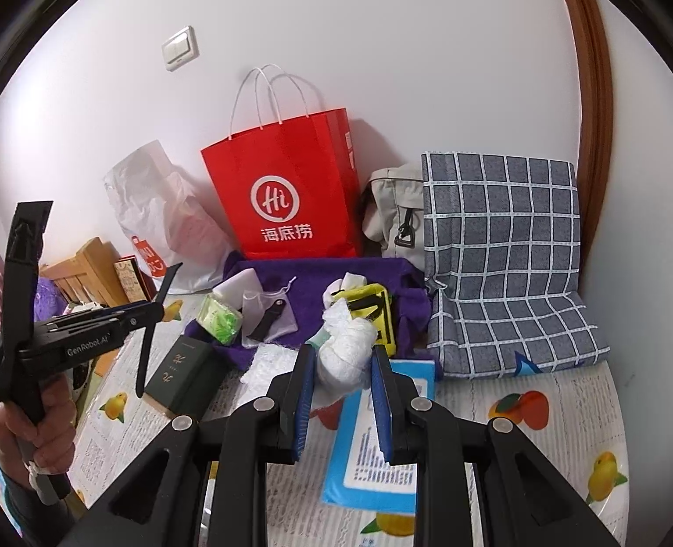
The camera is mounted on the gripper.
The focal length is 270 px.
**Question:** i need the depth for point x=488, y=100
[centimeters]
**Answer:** 34.9 cm.

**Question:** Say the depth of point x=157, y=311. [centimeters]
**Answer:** 19.8 cm.

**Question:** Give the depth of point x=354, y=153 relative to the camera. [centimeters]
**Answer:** 46.6 cm.

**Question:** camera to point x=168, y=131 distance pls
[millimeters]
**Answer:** 480 mm.

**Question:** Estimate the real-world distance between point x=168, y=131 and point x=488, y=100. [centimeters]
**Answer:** 67.4 cm.

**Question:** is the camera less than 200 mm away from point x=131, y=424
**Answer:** Nope.

